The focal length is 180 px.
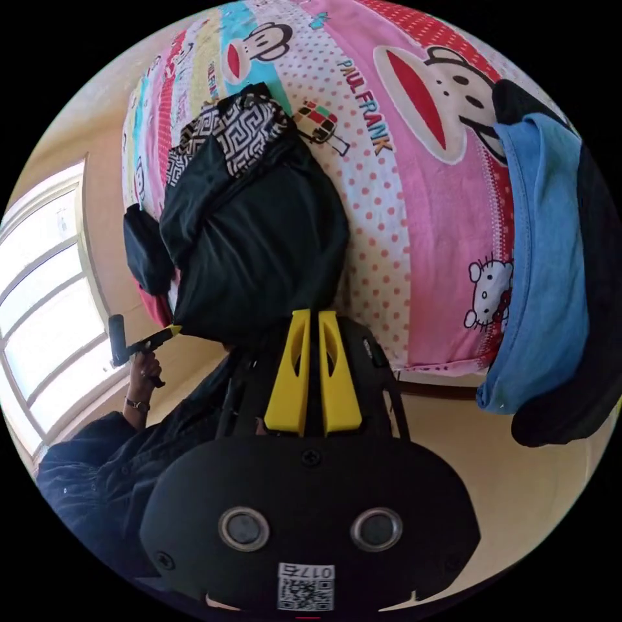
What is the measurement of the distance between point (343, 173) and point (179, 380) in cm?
188.4

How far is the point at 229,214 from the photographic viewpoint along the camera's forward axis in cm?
26.4

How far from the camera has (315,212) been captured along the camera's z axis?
210 mm

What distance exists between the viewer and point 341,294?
256mm

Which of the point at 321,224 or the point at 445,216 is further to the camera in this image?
the point at 321,224

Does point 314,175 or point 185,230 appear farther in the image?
point 185,230

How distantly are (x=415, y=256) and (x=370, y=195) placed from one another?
0.298 feet

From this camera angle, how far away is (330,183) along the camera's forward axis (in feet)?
0.65

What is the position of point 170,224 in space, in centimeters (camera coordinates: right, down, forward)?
(-32.3, -20.9, 30.9)

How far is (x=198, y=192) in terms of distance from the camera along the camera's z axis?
0.26 metres

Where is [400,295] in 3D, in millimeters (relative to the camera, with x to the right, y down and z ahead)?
(112, -26, 212)

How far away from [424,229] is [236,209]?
27.8 centimetres

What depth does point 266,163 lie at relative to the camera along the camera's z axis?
7.97 inches

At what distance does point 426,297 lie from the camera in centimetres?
19.6

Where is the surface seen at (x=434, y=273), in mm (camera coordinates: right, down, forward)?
(144, -50, 181)

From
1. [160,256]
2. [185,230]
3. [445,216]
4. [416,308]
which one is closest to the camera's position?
[445,216]

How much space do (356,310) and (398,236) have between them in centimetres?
11.5

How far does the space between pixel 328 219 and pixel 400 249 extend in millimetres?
98

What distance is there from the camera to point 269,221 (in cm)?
24.0

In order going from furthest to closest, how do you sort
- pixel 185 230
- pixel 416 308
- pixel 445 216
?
pixel 185 230
pixel 416 308
pixel 445 216

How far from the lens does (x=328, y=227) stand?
0.715ft

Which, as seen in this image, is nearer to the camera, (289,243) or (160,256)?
(289,243)

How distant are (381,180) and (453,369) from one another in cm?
26.9
